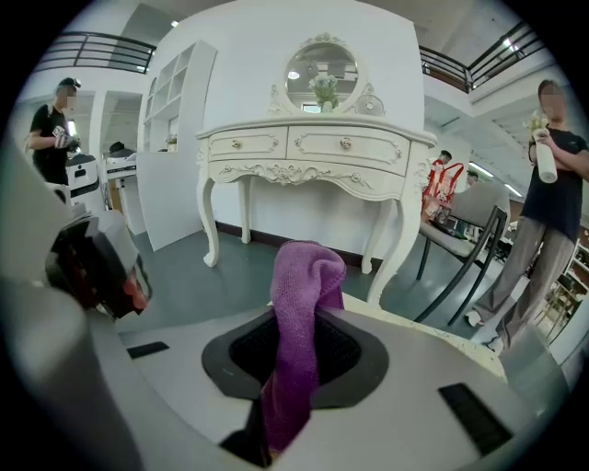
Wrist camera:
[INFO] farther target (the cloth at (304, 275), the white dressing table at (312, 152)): The white dressing table
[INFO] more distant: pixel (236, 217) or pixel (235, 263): Pixel (236, 217)
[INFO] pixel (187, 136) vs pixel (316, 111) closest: Pixel (316, 111)
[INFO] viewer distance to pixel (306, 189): 892 mm
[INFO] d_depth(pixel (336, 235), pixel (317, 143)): 547 mm
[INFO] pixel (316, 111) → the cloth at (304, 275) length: 964 mm
